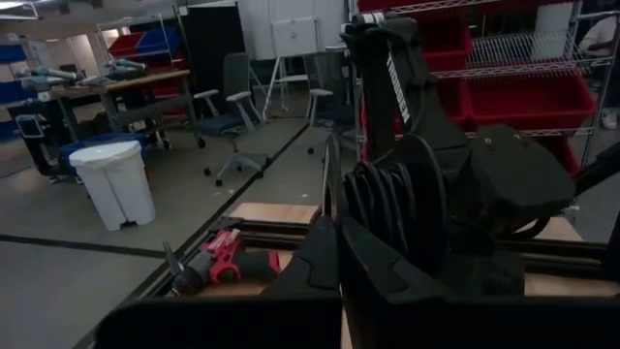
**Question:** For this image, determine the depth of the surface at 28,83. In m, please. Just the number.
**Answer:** 3.13

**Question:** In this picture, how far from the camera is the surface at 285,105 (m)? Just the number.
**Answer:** 5.30

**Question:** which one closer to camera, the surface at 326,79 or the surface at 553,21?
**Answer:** surface at 553,21

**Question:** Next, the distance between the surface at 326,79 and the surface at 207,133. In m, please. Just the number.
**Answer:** 1.30

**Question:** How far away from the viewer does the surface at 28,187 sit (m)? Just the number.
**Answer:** 3.53

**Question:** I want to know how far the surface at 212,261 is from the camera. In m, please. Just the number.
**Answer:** 0.57

